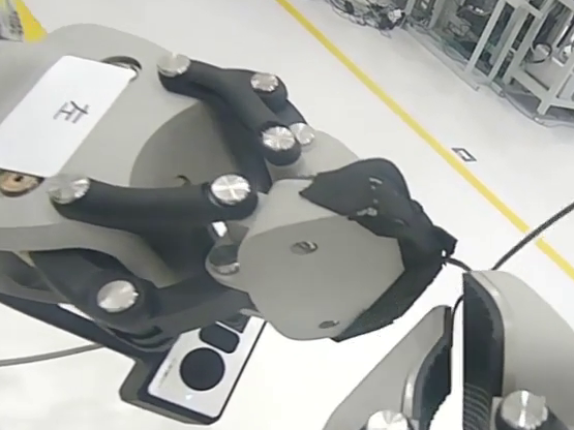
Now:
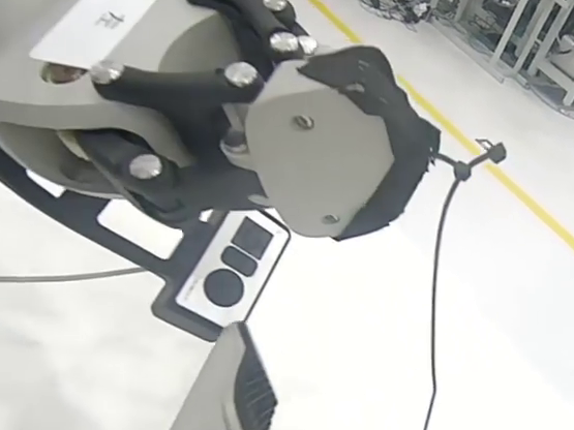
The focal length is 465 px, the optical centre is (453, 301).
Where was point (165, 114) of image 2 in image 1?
[141, 235]
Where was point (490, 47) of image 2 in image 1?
[465, 54]
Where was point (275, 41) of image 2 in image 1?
[269, 139]
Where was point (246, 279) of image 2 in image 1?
[227, 356]
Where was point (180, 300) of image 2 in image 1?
[153, 388]
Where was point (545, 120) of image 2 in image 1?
[520, 128]
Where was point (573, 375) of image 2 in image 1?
hidden
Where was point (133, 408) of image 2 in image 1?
out of view
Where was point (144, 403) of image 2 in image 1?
out of view
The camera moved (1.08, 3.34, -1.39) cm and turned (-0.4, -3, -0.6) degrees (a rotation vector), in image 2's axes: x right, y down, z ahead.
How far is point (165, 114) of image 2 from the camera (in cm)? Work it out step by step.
In image 1: (141, 235)
Lens distortion: small
Without the rotation = (141, 235) rotated by (0.4, 3, 0.6) degrees = (176, 231)
Parallax in y = 231 - 114 = 117 px
Pixels from centre = 231 - 301 = -70 px
Depth = (focal length · move down - pixels from centre · move ahead) / parallax = (465 · 3.34 - (-70) · (-1.39)) / 117 = (1553.1 - 97.3) / 117 = 1455.8 / 117 = 12.4 cm
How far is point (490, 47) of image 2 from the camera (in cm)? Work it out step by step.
In image 1: (465, 54)
Lens distortion: small
Without the rotation = (465, 54) rotated by (0.4, 3, 0.6) degrees = (492, 49)
Parallax in x = 492 - 490 = 2 px, too small to triangulate
Depth by eye ≈ 382.4 cm
